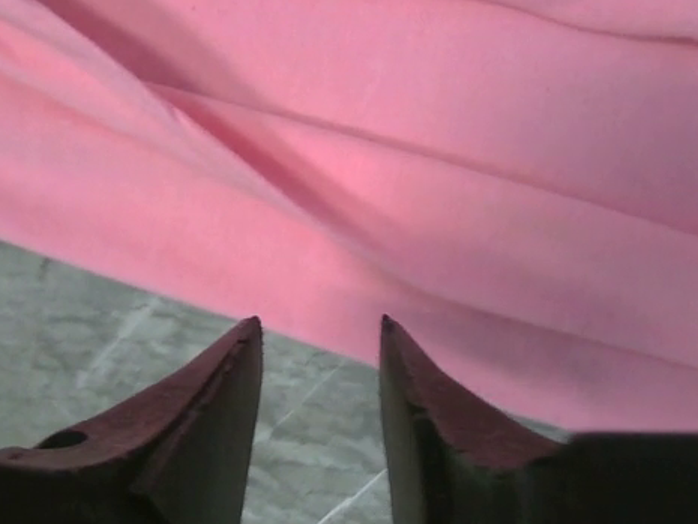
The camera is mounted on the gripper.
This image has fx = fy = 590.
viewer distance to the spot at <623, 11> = 0.156 metres
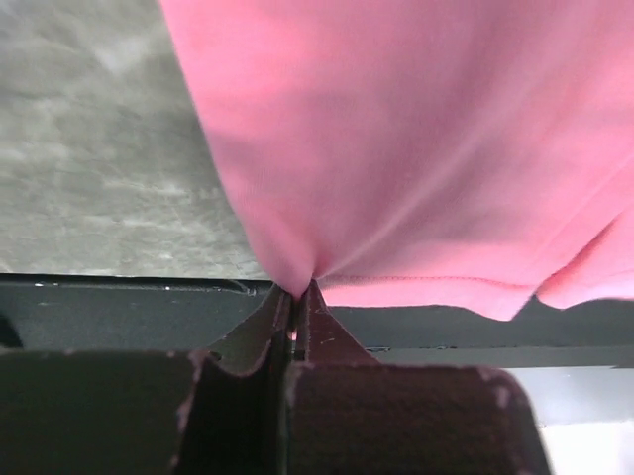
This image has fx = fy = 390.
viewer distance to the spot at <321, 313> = 0.105 metres
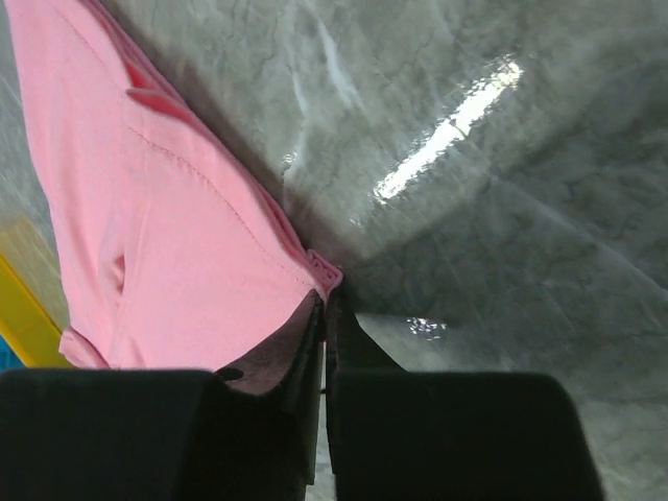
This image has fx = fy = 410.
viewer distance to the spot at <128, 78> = 0.153 metres
